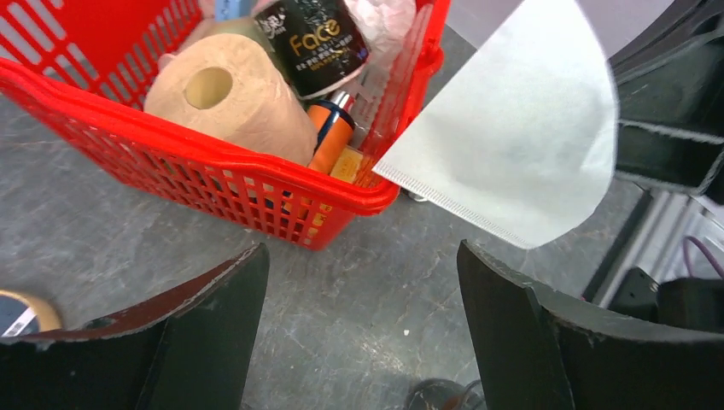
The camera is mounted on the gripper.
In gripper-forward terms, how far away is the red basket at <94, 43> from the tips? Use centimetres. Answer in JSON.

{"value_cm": 25.3}

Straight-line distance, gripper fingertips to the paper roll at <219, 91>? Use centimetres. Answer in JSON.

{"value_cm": 22.7}

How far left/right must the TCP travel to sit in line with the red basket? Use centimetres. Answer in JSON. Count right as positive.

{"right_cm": -25.1}

